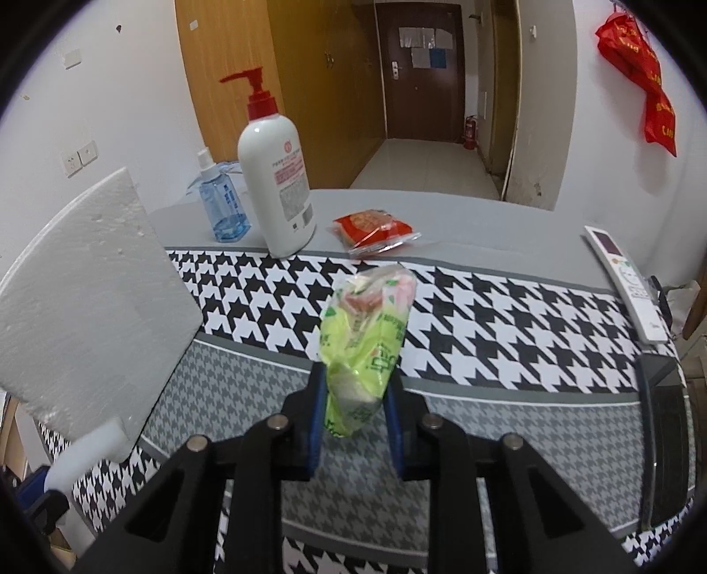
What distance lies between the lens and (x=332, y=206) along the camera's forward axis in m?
0.350

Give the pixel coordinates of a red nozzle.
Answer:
(262, 107)

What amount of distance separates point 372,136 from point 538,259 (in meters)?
2.880

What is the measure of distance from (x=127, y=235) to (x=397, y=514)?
247mm

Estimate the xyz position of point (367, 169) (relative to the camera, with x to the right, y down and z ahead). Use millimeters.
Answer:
(133, -1259, 2383)

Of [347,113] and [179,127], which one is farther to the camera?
[347,113]

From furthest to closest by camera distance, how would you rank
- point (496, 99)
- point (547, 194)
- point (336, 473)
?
point (496, 99) > point (547, 194) > point (336, 473)

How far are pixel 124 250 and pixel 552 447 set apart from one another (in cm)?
31.8

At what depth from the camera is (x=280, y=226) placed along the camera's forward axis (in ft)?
0.831

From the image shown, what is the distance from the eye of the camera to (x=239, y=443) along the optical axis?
7.3 cm

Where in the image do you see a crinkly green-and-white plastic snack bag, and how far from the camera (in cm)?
[367,335], 11.2 cm

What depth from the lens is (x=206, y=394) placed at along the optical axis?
17.9 cm

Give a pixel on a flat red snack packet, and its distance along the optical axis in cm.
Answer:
[373,230], 25.5 cm

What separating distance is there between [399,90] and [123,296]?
12.186 ft

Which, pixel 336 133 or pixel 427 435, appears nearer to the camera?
pixel 427 435

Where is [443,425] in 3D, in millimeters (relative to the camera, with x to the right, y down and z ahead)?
(29, 40, 77)

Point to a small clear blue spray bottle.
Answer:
(223, 203)

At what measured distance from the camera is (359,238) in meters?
0.259

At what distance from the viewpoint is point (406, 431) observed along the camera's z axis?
7.8 centimetres

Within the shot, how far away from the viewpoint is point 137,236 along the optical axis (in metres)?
0.144

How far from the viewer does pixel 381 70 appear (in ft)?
8.116
